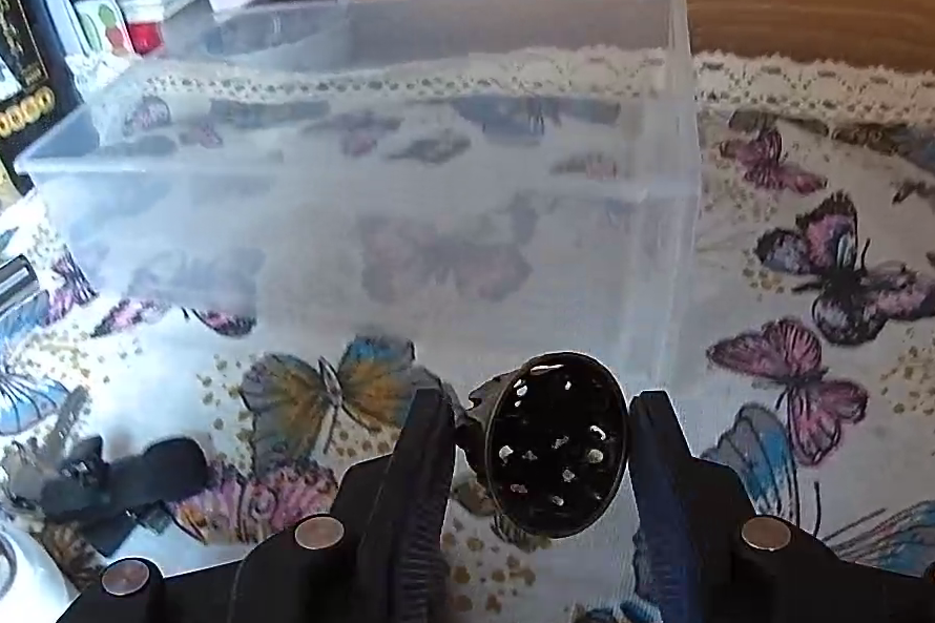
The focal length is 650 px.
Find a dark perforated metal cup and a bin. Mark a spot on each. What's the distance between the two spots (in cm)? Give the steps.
Dark perforated metal cup: pixel (558, 447), depth ≈ 11.6 cm
Bin: pixel (385, 179), depth ≈ 16.8 cm
Difference across the image ≈ 7.1 cm
Depth difference = 16.8 - 11.6 = 5.2 cm
Total distance = √(difference across the image² + depth difference²) = √(7.1² + 5.2²) = 8.8 cm
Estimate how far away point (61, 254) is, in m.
0.275
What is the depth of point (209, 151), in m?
0.336
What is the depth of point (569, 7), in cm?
28.5
